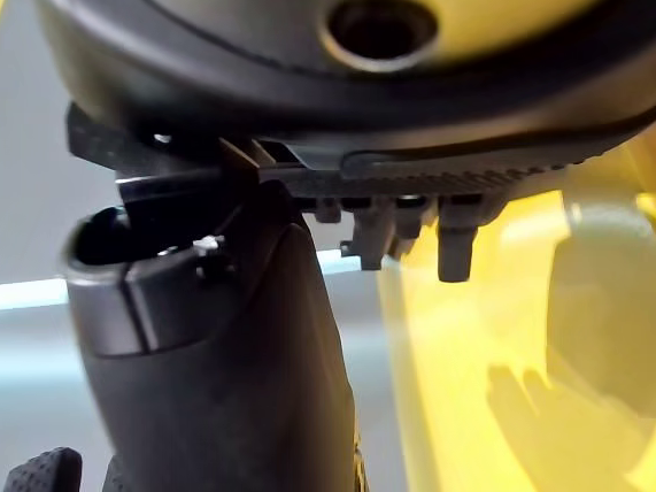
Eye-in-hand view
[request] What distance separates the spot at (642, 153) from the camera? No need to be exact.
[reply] It's about 11 centimeters away.
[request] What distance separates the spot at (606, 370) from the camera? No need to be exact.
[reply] It's about 12 centimeters away.
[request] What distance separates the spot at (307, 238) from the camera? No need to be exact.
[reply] It's about 7 centimeters away.
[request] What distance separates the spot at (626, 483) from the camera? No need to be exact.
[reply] It's about 11 centimeters away.
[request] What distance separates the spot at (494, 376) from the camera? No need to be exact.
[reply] It's about 17 centimeters away.
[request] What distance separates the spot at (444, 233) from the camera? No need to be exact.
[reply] It's about 12 centimeters away.
